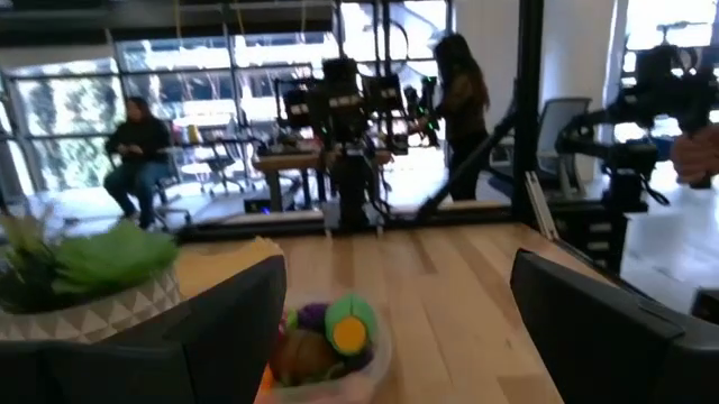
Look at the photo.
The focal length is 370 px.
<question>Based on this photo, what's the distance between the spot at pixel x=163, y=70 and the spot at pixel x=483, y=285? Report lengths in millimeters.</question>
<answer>4958</answer>
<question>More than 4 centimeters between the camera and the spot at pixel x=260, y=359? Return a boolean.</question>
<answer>True</answer>
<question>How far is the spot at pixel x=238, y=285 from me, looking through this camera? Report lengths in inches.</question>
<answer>3.3</answer>
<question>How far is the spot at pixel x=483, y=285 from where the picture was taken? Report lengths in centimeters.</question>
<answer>52.4</answer>
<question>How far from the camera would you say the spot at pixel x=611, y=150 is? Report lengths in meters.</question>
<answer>0.785</answer>
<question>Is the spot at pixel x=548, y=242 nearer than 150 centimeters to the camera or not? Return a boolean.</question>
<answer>True</answer>
